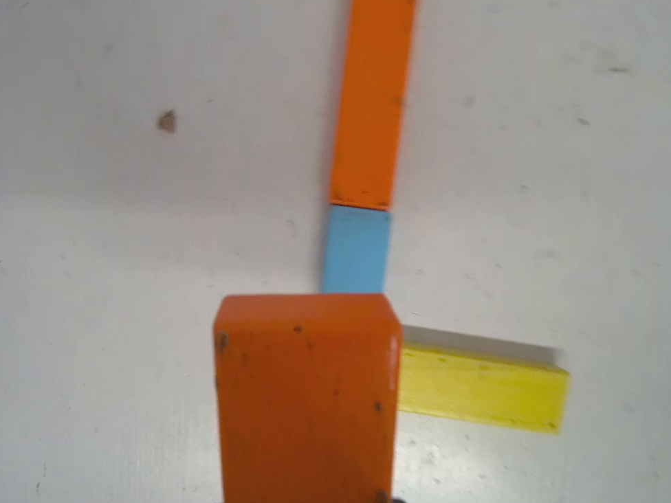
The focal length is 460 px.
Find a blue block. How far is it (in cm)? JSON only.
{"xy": [360, 227], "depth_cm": 20.8}
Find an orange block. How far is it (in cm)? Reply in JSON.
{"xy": [305, 351], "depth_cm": 6.6}
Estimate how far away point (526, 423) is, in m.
0.217
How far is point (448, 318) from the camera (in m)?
0.224
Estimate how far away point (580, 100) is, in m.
0.213
